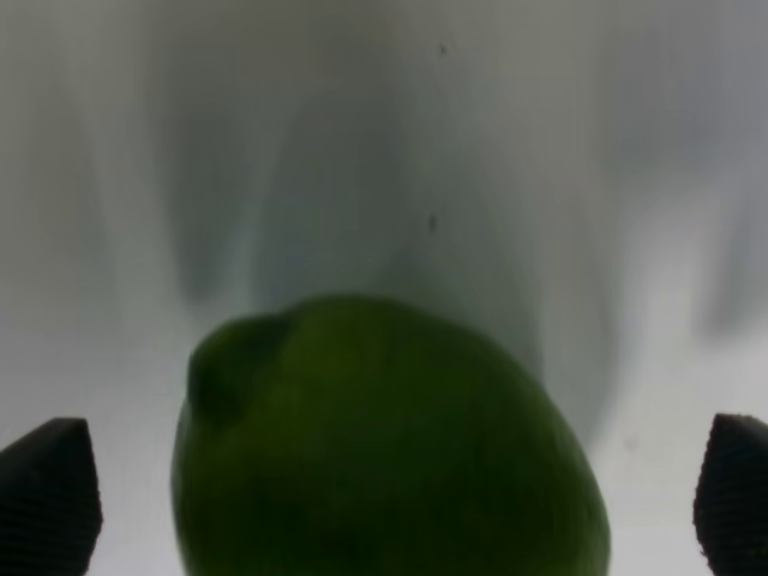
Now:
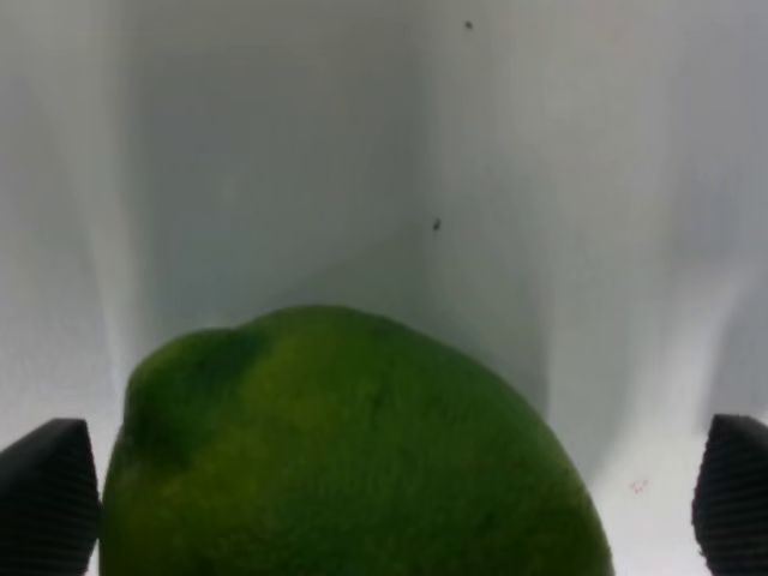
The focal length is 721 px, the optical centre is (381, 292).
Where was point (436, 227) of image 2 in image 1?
[431, 224]
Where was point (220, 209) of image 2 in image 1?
[249, 227]
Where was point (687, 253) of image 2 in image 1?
[652, 235]
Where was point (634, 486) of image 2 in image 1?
[628, 446]
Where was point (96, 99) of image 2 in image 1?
[142, 143]
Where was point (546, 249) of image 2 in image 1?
[530, 240]
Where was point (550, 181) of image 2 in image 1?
[527, 182]
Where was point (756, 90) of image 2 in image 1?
[697, 91]
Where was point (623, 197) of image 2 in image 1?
[591, 191]
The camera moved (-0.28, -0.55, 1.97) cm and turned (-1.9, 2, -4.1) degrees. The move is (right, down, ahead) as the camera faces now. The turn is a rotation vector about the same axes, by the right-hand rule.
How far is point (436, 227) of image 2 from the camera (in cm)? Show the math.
Same point in image 1: (431, 224)
Lens distortion: small
Without the rotation = (431, 224) rotated by (1.9, -2, 4.1) degrees = (412, 203)
Disparity in x = 412 - 436 = -24 px
Pixels from centre = 412 - 381 = 31 px
Depth = (focal length * move right - pixels from centre * move ahead) / disparity = (721 * (-0.28) - 31 * 1.97) / (-24) = (-201.88 - 61.07) / (-24) = -262.95 / (-24) = 11.0 cm
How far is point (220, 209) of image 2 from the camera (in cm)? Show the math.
Same point in image 1: (249, 227)
Lens distortion: small
Without the rotation = (249, 227) rotated by (1.9, -2, 4.1) degrees = (228, 192)
Disparity in y = 192 - 209 = -17 px
Pixels from centre = 192 - 292 = -100 px
Depth = (focal length * move down - pixels from centre * move ahead) / disparity = (721 * (-0.55) - (-100) * 1.97) / (-17) = (-396.55 - (-197)) / (-17) = -199.55 / (-17) = 11.7 cm
